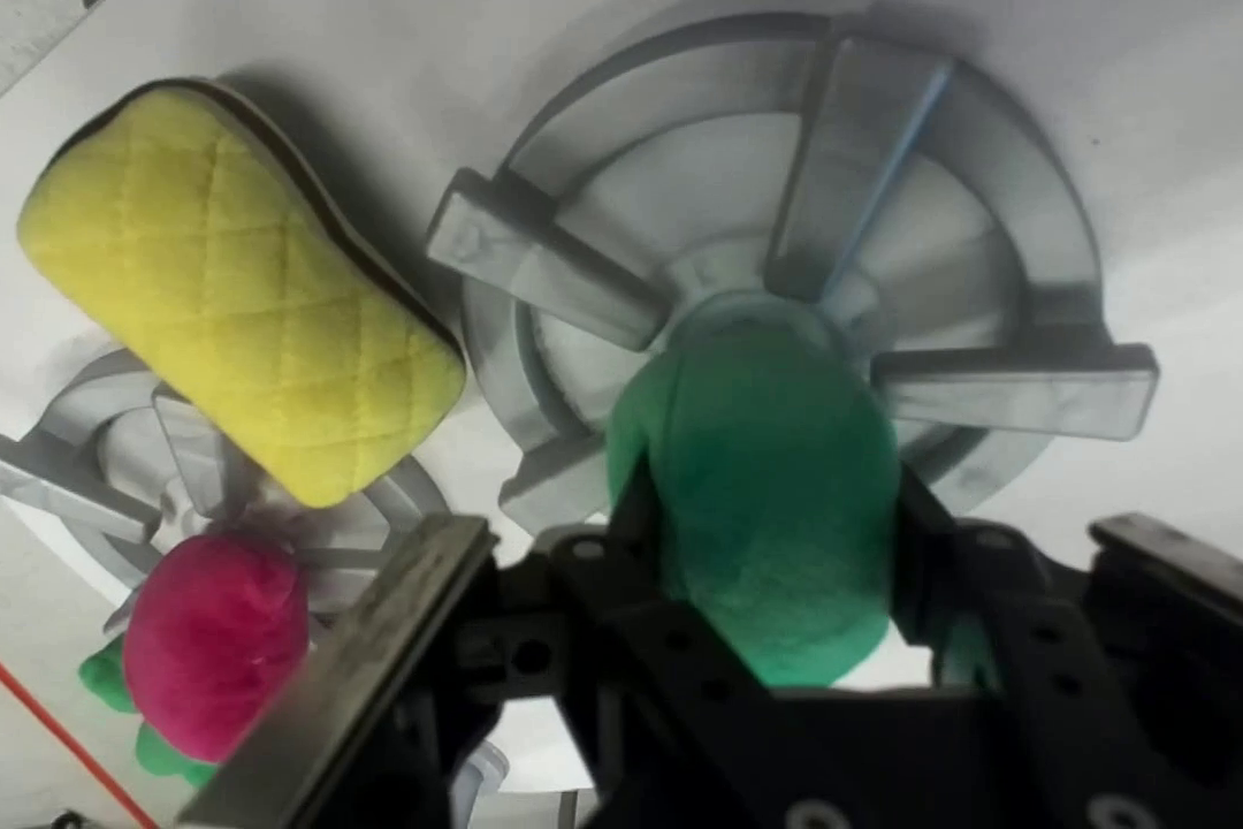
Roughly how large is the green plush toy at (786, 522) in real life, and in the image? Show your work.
Physical size ≈ 6.5 cm
Edges: (686, 342), (862, 658)
Size in the image = sqrt((862 - 686)^2 + (658 - 342)^2) = 362 px
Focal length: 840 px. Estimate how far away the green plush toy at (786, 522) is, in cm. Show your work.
Distance from the camera = focal length * physical size / size in the image = 840 * 6.5 / 362 = 15.1 cm
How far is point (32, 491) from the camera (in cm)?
24.8
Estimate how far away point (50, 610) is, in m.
1.294
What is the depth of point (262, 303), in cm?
16.0
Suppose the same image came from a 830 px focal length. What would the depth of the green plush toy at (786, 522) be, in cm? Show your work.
Distance from the camera = focal length * physical size / size in the image = 830 * 6.5 / 362 = 14.9 cm
